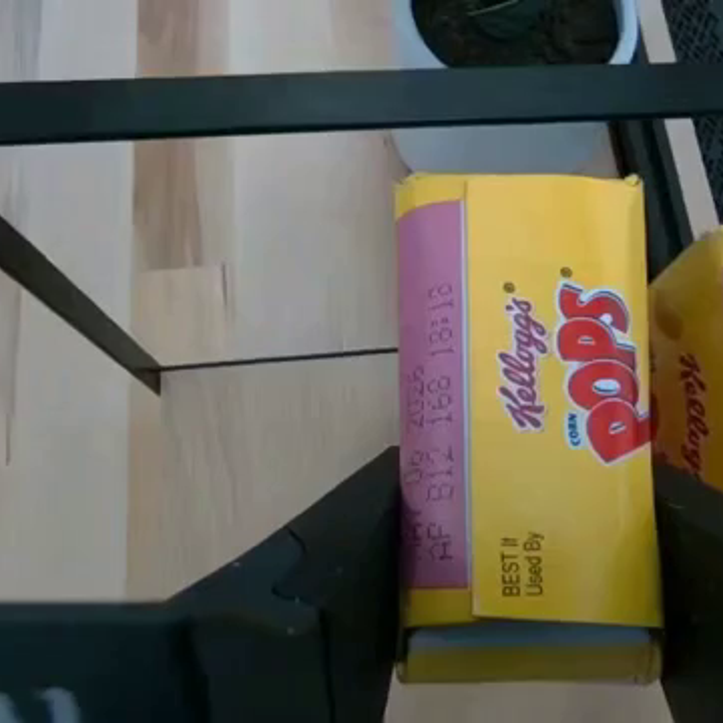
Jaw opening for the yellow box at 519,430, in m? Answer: about 0.034 meters
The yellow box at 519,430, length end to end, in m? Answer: about 0.069 meters
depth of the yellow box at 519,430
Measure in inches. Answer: about 3.4 inches
